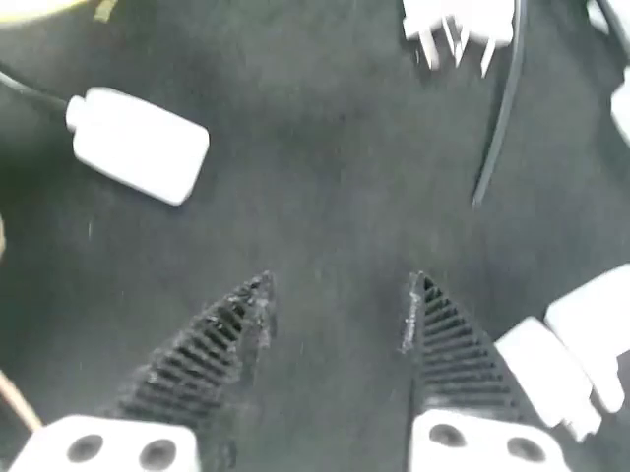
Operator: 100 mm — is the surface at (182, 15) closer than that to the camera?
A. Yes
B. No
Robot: B. No
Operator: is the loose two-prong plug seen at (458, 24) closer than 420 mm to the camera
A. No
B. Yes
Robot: B. Yes
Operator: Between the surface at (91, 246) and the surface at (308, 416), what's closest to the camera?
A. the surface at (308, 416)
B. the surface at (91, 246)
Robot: B. the surface at (91, 246)
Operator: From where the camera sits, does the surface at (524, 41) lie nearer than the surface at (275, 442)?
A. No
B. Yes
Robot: B. Yes
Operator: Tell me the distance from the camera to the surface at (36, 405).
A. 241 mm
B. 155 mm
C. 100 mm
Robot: A. 241 mm
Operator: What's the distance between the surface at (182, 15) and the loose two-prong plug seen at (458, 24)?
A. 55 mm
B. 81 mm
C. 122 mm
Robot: C. 122 mm
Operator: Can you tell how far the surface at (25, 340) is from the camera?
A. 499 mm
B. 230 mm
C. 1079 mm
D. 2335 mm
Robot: B. 230 mm
